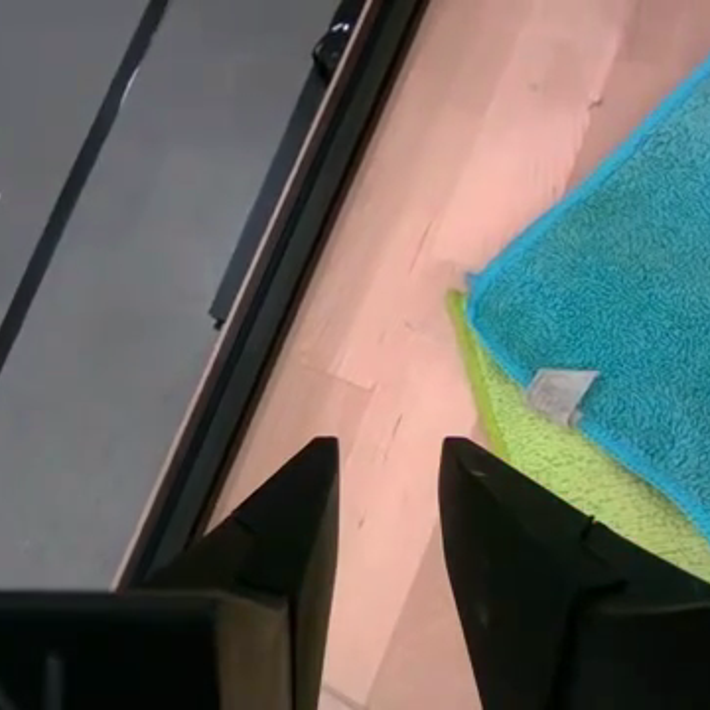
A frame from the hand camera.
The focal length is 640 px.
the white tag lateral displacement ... Right: 0.075 m.
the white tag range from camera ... 0.241 m.
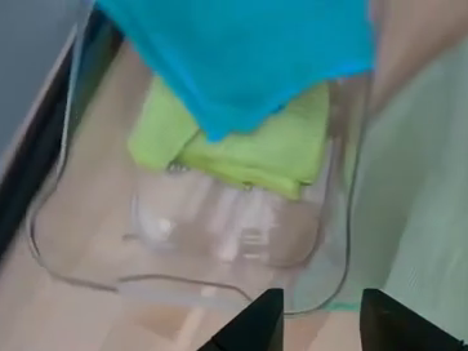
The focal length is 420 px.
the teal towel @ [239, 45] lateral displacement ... Left: 0.039 m.
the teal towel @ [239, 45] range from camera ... 0.246 m.
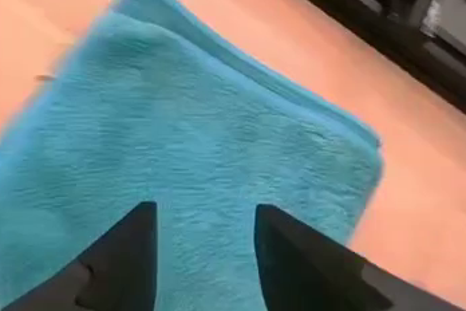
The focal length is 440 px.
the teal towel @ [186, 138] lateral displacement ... Left: 0.004 m.
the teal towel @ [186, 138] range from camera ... 0.193 m.
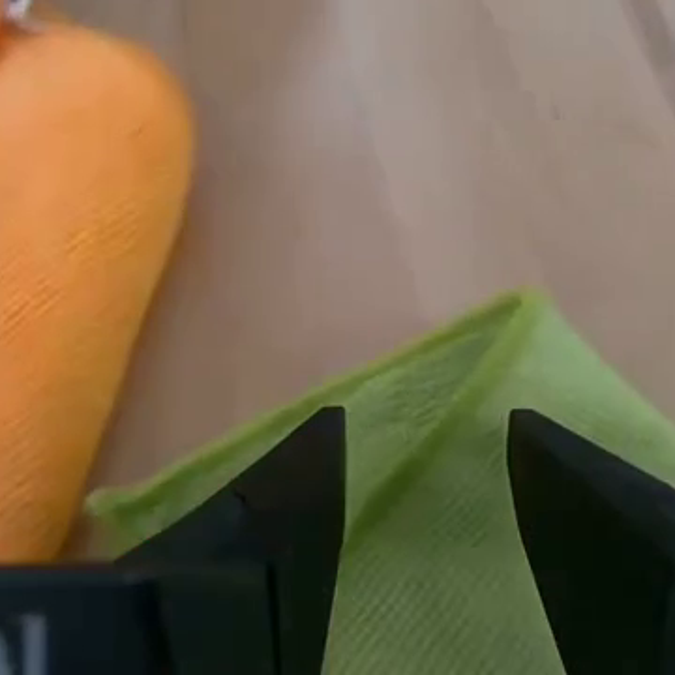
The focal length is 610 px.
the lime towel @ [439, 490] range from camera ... 0.124 m.
